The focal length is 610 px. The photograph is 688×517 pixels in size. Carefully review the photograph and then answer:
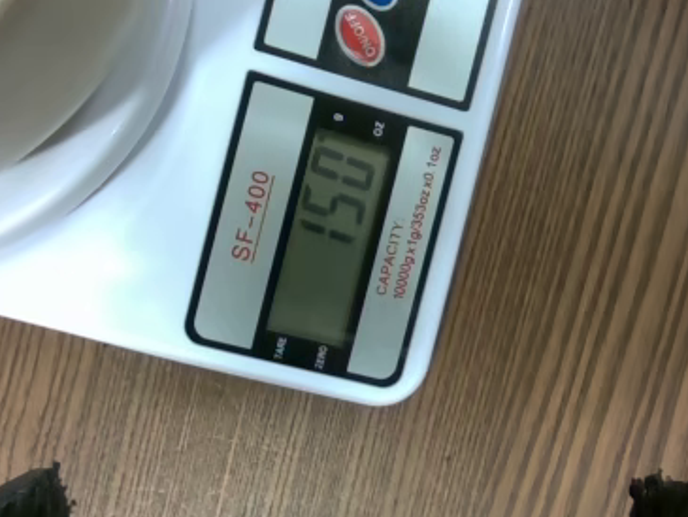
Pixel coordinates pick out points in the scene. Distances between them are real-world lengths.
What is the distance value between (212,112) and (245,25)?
0.023 metres

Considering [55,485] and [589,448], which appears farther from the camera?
[589,448]

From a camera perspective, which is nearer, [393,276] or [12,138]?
[12,138]

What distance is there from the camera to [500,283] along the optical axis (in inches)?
6.71

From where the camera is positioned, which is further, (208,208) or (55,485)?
(208,208)

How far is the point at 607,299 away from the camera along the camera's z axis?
169mm

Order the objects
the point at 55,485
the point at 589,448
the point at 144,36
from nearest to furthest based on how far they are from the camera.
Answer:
the point at 55,485, the point at 144,36, the point at 589,448

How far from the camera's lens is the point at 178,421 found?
0.174m

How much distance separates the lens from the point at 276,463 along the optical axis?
0.172m

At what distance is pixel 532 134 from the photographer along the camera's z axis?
0.171m

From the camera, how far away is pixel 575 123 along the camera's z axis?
0.559 ft

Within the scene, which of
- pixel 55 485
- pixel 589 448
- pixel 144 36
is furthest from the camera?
pixel 589 448

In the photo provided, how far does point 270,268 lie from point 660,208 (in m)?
0.110

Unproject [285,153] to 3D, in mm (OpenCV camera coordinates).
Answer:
(-14, -26, 153)

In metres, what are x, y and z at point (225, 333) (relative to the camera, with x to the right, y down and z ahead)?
(-0.029, 0.019, 0.152)

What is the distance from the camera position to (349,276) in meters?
0.154

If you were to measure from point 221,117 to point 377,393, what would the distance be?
7.8cm

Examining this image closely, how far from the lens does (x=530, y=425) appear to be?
0.556ft

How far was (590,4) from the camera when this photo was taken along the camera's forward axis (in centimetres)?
17.1

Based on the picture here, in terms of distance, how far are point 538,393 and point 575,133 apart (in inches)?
2.91

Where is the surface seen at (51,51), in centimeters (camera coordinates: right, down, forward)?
(-4.1, -2.9, 8.8)

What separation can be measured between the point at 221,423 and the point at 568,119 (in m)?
0.130

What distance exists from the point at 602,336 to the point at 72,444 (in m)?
0.154
